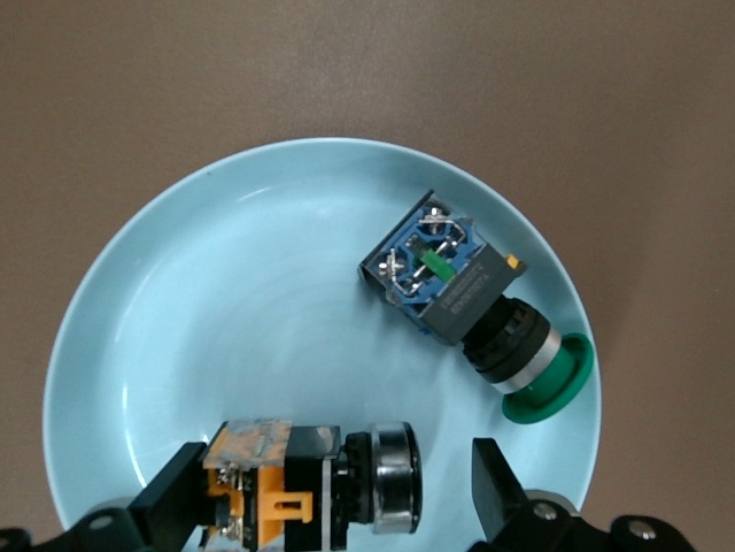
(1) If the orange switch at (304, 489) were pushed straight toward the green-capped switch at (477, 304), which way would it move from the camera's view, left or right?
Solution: right
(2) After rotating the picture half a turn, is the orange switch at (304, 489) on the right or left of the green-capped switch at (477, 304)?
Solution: right
